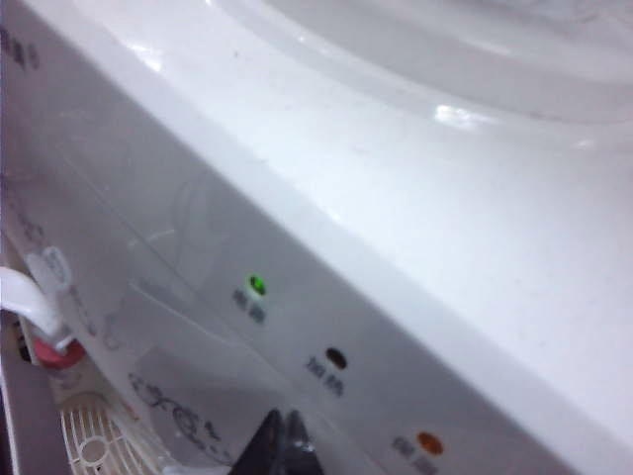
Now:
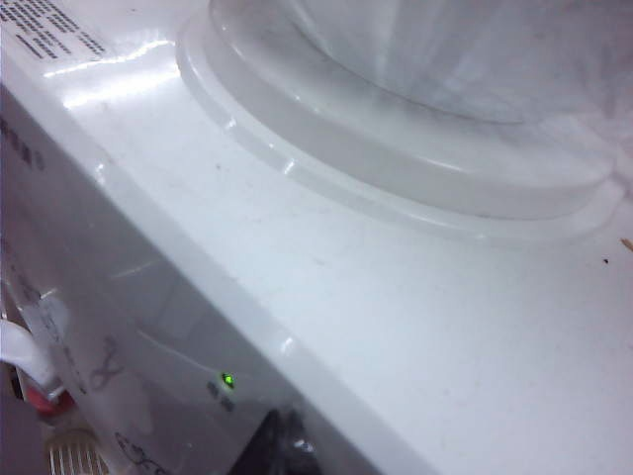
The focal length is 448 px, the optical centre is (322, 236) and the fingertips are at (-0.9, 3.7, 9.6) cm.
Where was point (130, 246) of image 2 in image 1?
[139, 137]
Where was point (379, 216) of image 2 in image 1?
[421, 111]
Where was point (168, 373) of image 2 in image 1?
[188, 291]
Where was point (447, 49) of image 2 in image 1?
out of view
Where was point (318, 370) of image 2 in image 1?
[366, 254]
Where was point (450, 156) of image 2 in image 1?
[500, 41]
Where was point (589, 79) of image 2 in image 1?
out of view
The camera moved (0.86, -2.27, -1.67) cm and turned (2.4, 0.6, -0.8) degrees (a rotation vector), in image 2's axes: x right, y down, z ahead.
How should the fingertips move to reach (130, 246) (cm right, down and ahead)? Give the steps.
In image 1: (139, 137)
Lens distortion: small
With the camera's turn undone = (139, 137) rotated by (-2.4, -0.6, 0.8) degrees = (136, 154)
Shift in y = 154 - 246 = -92 px
Pixels from centre = 154 - 236 = -82 px
Depth = (focal length * move down - pixels from centre * move ahead) / shift = (448 * (-2.27) - (-82) * (-1.67)) / (-92) = (-1016.96 - 136.94) / (-92) = -1153.9 / (-92) = 12.5 cm
Right of the camera = (x - centre x) * depth / focal length = (130 - 322) * 12.5 / 448 = -5.4 cm
Down from the camera = (y - centre y) * depth / focal length = (246 - 236) * 12.5 / 448 = 0.3 cm
Offset = (right, down, depth) - fingertips = (-5.4, 0.3, 12.5) - (-0.9, 3.7, 9.6) = (-4.5, -3.4, 2.9) cm
Between the fingers? no
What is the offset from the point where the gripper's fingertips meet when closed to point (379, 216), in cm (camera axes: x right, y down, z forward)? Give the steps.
In image 1: (421, 111)
Lens distortion: small
With the camera's turn undone = (421, 111) rotated by (-2.4, -0.6, 0.8) degrees = (417, 133)
Shift in y = 133 - 216 = -83 px
Pixels from centre = 133 - 236 = -103 px
Depth = (focal length * move down - pixels from centre * move ahead) / shift = (448 * (-2.27) - (-103) * (-1.67)) / (-83) = (-1016.96 - 172.01) / (-83) = -1188.97 / (-83) = 14.3 cm
Right of the camera = (x - centre x) * depth / focal length = (379 - 322) * 14.3 / 448 = 1.8 cm
Down from the camera = (y - centre y) * depth / focal length = (216 - 236) * 14.3 / 448 = -0.6 cm
Offset = (right, down, depth) - fingertips = (1.8, -0.6, 14.3) - (-0.9, 3.7, 9.6) = (2.7, -4.3, 4.7) cm
Between the fingers? no
